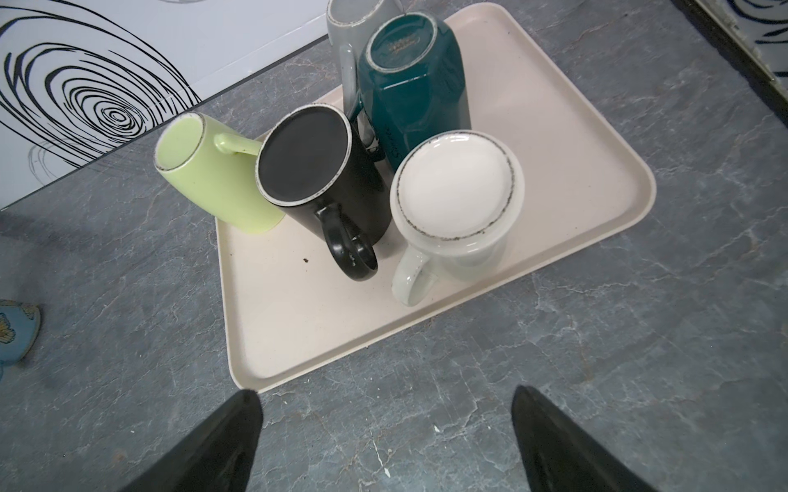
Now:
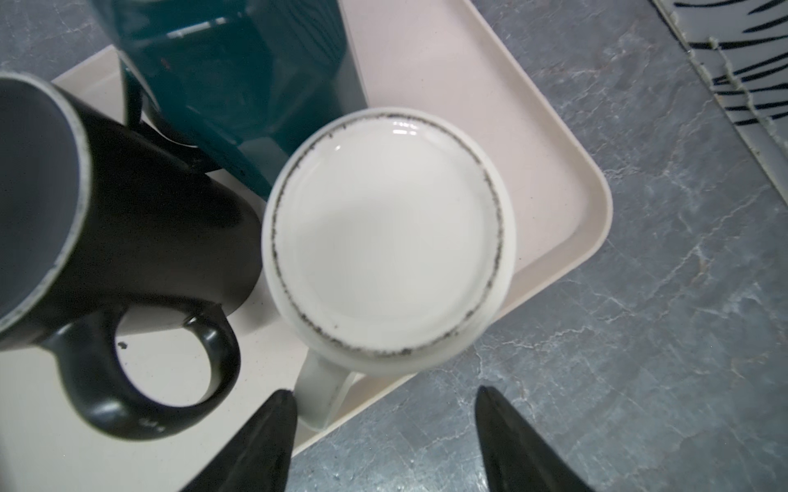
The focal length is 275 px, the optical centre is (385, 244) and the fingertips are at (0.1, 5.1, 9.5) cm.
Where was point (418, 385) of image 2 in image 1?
[488, 307]
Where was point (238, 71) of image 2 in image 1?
[415, 99]
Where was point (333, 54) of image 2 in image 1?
[457, 93]
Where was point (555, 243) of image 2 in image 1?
[606, 218]
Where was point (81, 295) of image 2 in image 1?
[329, 198]
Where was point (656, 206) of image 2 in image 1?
[707, 196]
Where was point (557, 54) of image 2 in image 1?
[621, 87]
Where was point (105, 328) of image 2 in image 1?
[338, 211]
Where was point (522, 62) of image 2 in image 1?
[589, 94]
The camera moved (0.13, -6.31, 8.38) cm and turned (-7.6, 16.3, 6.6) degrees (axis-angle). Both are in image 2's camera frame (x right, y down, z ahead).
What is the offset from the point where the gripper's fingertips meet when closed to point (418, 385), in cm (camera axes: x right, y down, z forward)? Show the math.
In image 1: (488, 307)
Lens distortion: small
Corrected for the turn = (488, 307) rotated by (7.6, -16.3, -6.6) degrees = (408, 260)
Shift in y = 260 - 385 = -125 px
Pixels from centre = 260 - 244 = 16 px
Depth = (focal length * move down - pixels from centre * move ahead) / shift = (275 * (-6.31) - 16 * 8.38) / (-125) = (-1735.25 - 134.08) / (-125) = -1869.33 / (-125) = 15.0 cm
Right of the camera ~ 1.8 cm
Down from the camera ~ 7.1 cm
Offset = (right, down, depth) - fingertips = (1.8, 7.1, 15.0) - (0.1, 5.1, 9.5) = (1.7, 2.0, 5.5) cm
Between the fingers? no
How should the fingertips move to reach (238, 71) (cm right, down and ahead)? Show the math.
In image 1: (415, 99)
Lens distortion: small
Corrected for the turn = (415, 99) rotated by (7.6, -16.3, -6.6) degrees = (314, 47)
Shift in x = 314 - 238 = 76 px
Pixels from centre = 314 - 385 = -71 px
Depth = (focal length * move right - pixels from centre * move ahead) / shift = (275 * 0.13 - (-71) * 8.38) / 76 = (35.75 - (-594.98)) / 76 = 630.73 / 76 = 8.3 cm
Right of the camera ~ -4.5 cm
Down from the camera ~ -4.9 cm
Offset = (right, down, depth) - fingertips = (-4.5, -4.9, 8.3) - (0.1, 5.1, 9.5) = (-4.6, -10.0, -1.2) cm
Between the fingers? no
